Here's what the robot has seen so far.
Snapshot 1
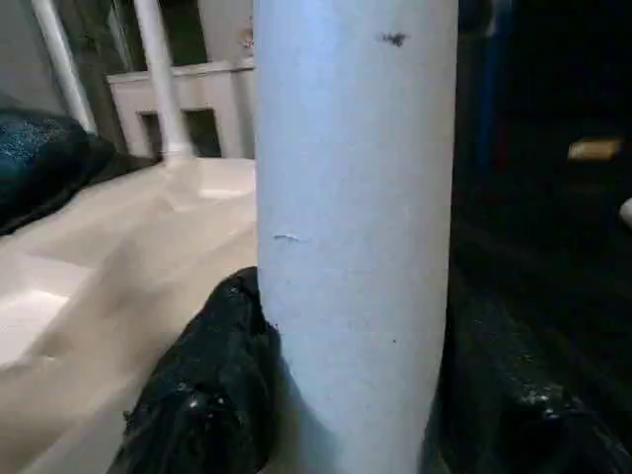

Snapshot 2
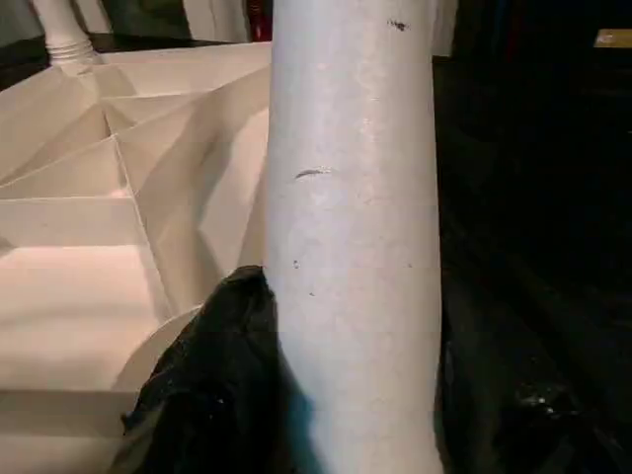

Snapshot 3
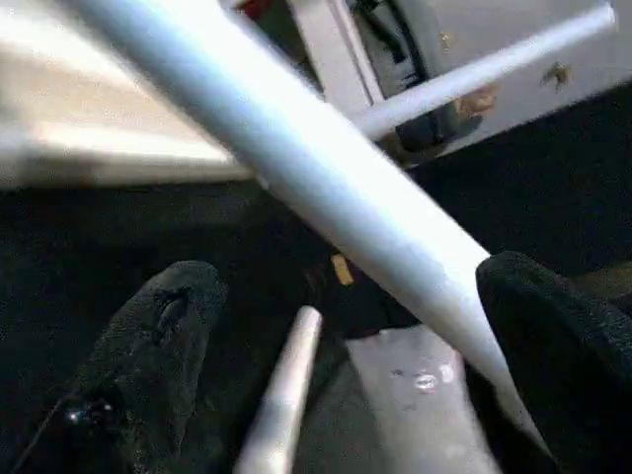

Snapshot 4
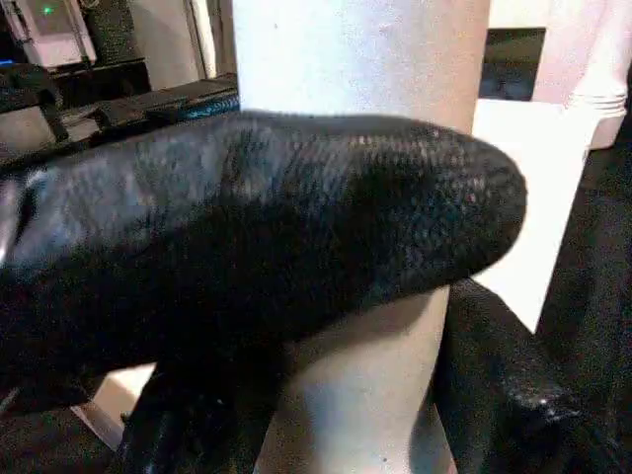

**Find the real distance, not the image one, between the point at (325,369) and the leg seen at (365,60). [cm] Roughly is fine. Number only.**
5

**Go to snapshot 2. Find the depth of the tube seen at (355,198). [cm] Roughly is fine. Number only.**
8

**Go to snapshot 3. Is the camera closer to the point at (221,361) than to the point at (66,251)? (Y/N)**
N.

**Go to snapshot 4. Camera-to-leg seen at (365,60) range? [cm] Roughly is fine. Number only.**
6

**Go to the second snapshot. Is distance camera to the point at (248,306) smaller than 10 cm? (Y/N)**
Y.

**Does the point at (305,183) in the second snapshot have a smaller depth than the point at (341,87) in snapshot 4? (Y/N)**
N.

